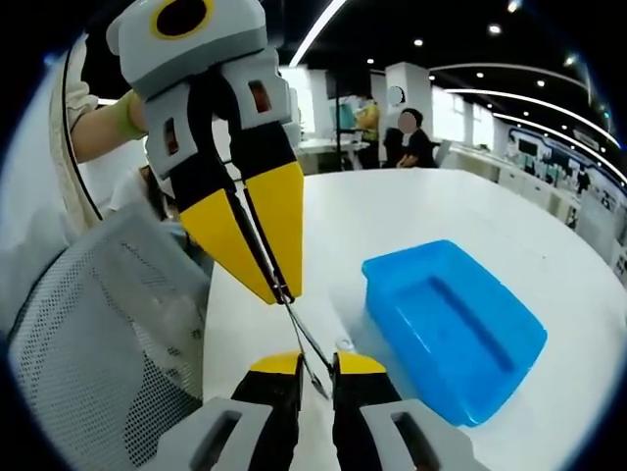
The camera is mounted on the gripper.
Could you estimate how far the surface at 332,260 is from the camera?
=> 28.3 cm
Could you estimate how far the surface at 449,209 is from the camera?
=> 41.6 cm
Could you estimate how far the surface at 331,298 is from the camera?
=> 22.5 cm
Could you estimate how far the surface at 255,245 is from the camera?
=> 7.2 cm
Could you estimate how far the surface at 326,370 is from the camera?
=> 15.4 cm
